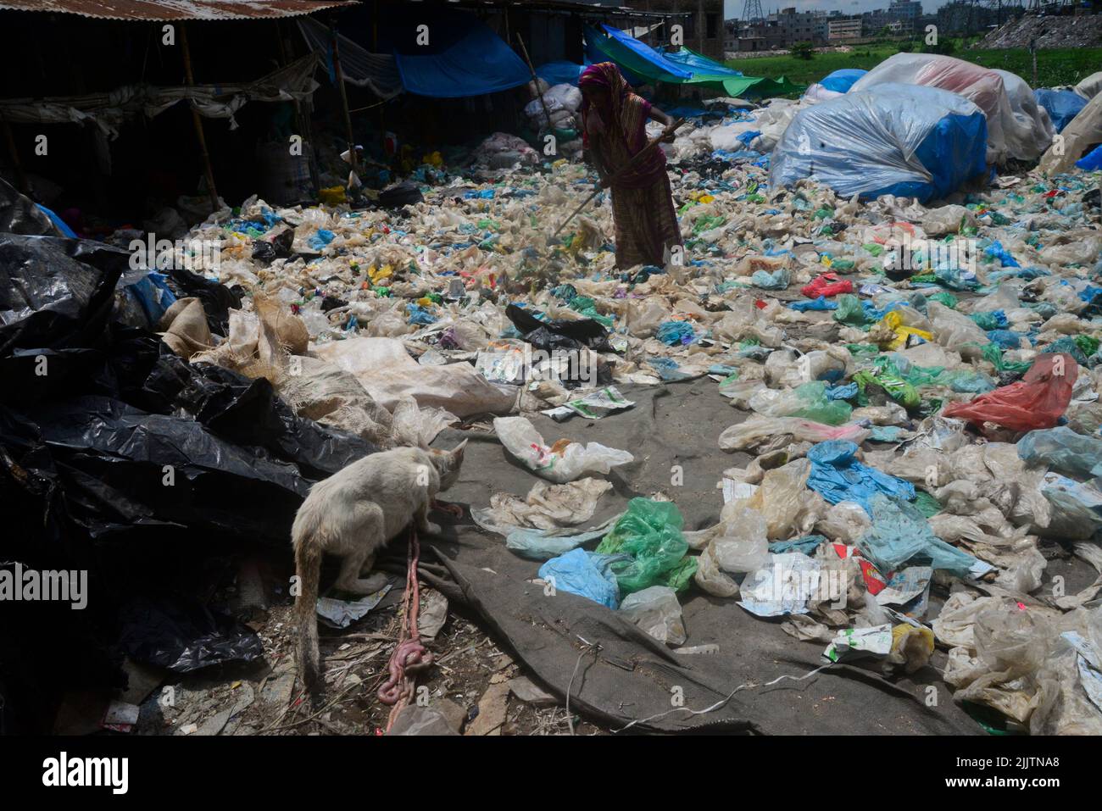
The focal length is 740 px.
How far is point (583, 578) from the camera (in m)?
2.949
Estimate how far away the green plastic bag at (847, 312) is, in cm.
593.0
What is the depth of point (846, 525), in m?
3.268
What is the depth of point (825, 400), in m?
4.262
